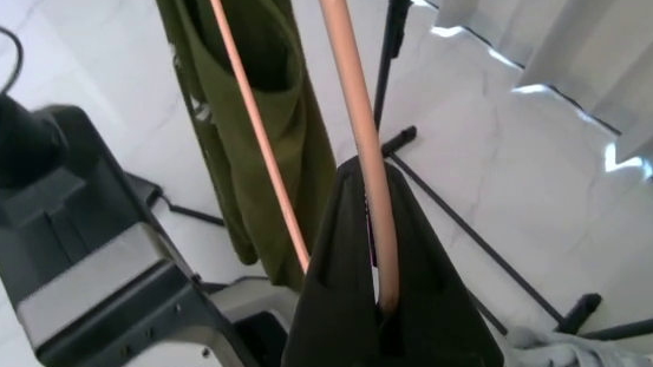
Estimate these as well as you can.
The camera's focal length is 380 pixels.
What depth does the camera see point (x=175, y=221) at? 1168 mm.
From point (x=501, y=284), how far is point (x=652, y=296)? 431 mm.
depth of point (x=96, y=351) 378 mm.
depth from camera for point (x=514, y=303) 1041 mm.
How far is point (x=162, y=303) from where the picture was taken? 396 mm.
